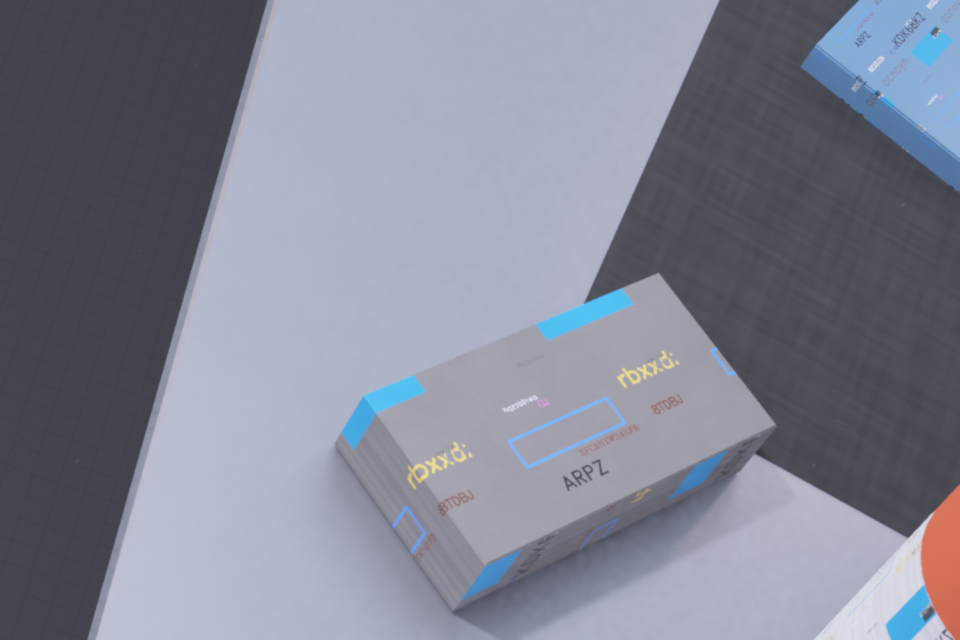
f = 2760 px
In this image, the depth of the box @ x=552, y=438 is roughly 1.1 m.
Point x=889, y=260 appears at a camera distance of 1.3 m.
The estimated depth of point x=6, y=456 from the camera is 2.0 m.
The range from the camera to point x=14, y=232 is 2.1 m.
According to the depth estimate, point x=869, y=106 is 1.4 m from the camera.
